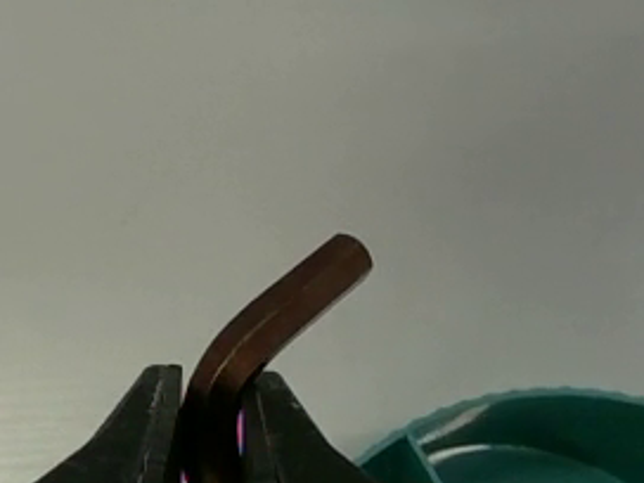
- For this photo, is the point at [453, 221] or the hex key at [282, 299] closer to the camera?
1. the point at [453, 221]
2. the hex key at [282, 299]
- 2
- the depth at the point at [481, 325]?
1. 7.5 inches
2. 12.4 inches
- 2
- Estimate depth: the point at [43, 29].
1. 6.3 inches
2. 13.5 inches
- 2
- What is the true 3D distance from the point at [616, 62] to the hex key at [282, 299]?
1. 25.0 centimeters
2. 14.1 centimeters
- 1
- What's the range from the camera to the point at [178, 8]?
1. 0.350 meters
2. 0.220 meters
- 1
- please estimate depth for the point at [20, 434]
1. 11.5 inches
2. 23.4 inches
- 1
